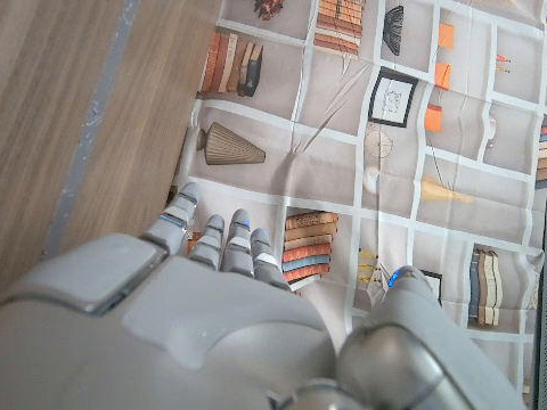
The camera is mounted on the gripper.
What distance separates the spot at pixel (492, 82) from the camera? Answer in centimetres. About 63.9 centimetres from the camera.
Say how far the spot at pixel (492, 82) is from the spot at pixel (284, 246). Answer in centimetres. approx 63.0 centimetres
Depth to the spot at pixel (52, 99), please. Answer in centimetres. The depth is 15.7 centimetres.
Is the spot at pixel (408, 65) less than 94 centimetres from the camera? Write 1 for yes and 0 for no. 1
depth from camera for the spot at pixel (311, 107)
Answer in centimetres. The camera is 54.7 centimetres from the spot at pixel (311, 107).
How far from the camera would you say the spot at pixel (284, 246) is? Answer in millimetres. I'd estimate 512 millimetres.
